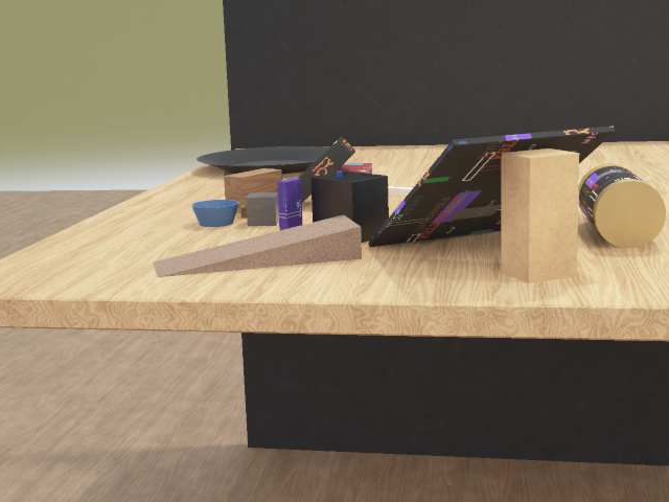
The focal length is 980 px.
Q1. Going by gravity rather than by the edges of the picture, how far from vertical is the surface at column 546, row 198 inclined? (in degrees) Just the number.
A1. 0

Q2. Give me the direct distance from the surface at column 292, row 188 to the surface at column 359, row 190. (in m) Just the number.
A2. 0.09

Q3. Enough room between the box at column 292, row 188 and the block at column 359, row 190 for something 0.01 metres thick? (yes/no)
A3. yes

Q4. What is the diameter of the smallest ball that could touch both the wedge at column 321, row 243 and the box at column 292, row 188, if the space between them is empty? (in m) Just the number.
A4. 0.06

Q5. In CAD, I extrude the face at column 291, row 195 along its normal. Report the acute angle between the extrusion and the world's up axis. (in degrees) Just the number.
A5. 90

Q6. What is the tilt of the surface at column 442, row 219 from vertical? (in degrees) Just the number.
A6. 55

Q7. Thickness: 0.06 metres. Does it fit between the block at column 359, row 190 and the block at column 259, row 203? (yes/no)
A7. yes

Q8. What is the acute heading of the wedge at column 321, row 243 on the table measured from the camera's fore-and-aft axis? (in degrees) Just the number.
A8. 76

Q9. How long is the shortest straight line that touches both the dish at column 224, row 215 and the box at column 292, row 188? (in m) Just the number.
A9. 0.10

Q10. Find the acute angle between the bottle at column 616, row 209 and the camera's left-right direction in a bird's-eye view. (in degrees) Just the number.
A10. 85

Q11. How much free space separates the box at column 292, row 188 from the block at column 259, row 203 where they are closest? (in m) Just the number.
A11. 0.06

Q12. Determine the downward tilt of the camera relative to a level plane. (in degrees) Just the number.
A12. 13

